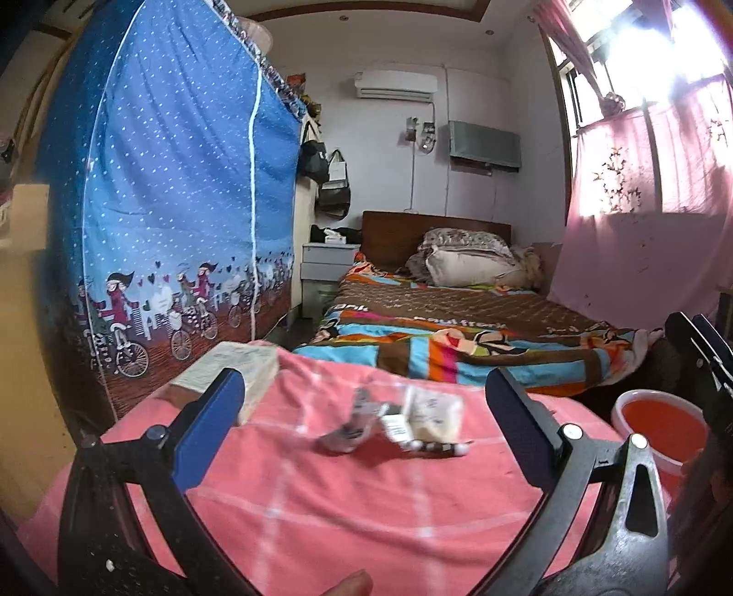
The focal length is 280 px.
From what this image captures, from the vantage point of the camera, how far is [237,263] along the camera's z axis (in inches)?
40.25

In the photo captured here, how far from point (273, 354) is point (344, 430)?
161mm

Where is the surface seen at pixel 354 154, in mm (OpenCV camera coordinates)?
(-68, -1325, 2481)

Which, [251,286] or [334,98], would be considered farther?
[334,98]

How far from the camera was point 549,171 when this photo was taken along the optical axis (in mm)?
1750

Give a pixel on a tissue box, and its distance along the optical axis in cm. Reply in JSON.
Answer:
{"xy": [257, 373], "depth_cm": 28.5}

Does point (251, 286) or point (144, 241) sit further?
point (251, 286)

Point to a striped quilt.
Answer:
[458,335]

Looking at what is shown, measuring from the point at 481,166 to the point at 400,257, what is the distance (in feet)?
4.128

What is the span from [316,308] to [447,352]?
166.3 centimetres

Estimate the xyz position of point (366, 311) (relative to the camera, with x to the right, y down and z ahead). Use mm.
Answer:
(20, 74, 1094)

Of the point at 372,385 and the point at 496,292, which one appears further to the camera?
the point at 496,292

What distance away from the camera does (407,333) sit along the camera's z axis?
2.685ft

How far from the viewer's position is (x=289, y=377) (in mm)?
329

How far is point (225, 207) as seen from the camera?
901 mm

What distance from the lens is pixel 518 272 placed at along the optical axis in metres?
1.963

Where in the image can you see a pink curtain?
(651, 229)

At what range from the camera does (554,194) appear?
1710 mm

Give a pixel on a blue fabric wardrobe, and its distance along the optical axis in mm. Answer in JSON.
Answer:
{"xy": [183, 206], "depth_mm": 676}

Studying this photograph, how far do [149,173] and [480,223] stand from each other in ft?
8.421

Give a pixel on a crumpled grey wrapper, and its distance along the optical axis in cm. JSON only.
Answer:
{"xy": [353, 427], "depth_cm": 20.8}

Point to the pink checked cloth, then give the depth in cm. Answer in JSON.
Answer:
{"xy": [348, 518], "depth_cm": 14.9}

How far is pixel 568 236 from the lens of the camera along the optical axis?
1.489 m
